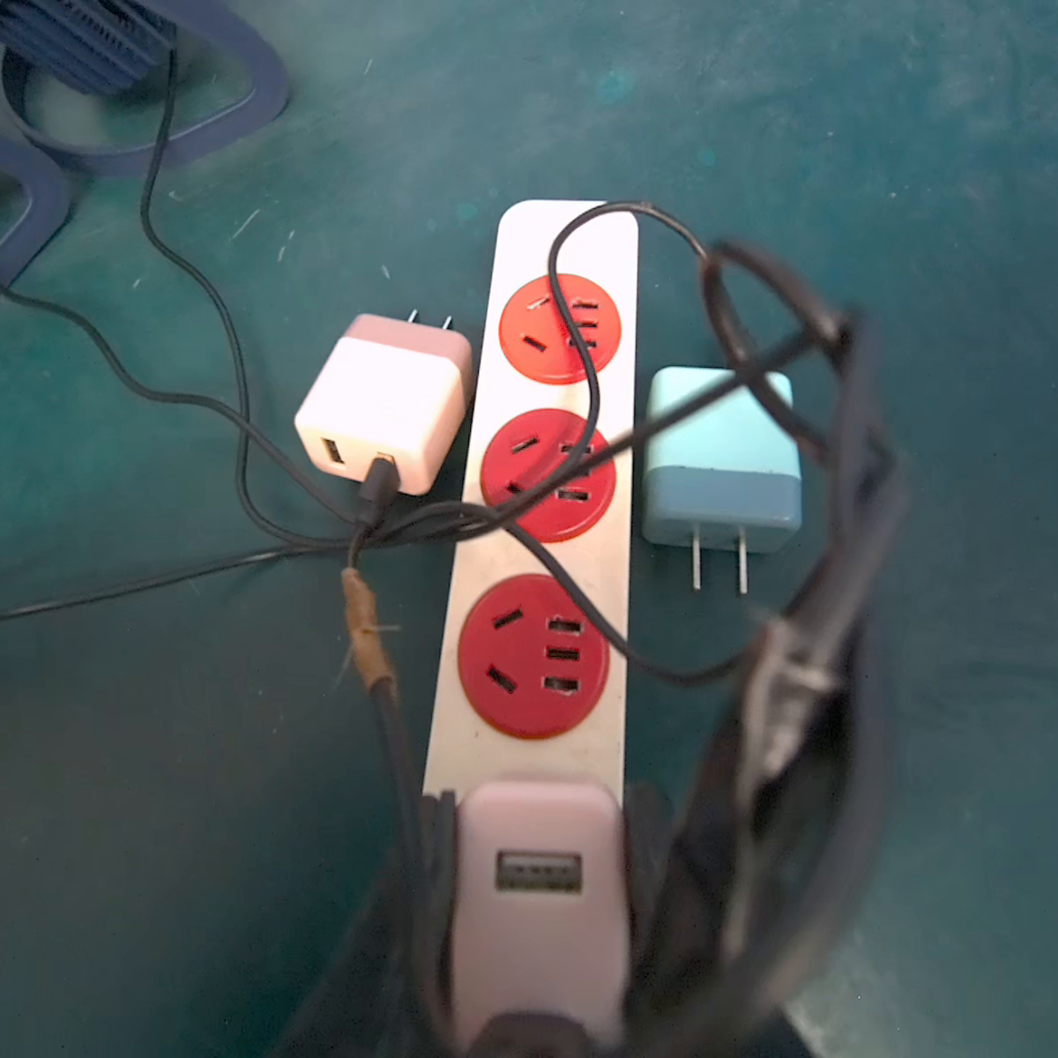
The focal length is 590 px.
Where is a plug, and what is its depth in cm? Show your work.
Location: (383, 406)
Edges: (351, 478), (422, 324)
Size in pixels = √((422 − 351)² + (478 − 324)²) = 170 px
Physical size ≈ 5.0 cm
Distance from the camera = focal length × physical size ÷ size in pixels = 590 × 5.0 ÷ 170 = 17.4 cm
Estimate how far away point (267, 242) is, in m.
0.24
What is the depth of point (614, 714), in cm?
14.7
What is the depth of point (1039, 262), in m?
0.21
